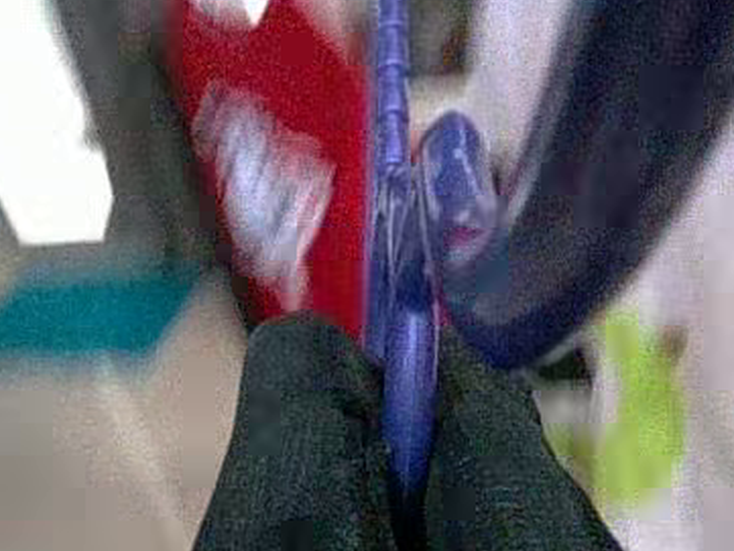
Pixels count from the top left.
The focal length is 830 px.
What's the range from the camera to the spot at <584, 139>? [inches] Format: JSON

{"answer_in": 2.3}

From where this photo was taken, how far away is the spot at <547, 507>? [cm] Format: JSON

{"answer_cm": 6.4}

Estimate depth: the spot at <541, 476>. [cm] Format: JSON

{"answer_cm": 6.7}

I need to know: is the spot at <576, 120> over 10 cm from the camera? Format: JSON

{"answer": false}

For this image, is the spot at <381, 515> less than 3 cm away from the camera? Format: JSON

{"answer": false}

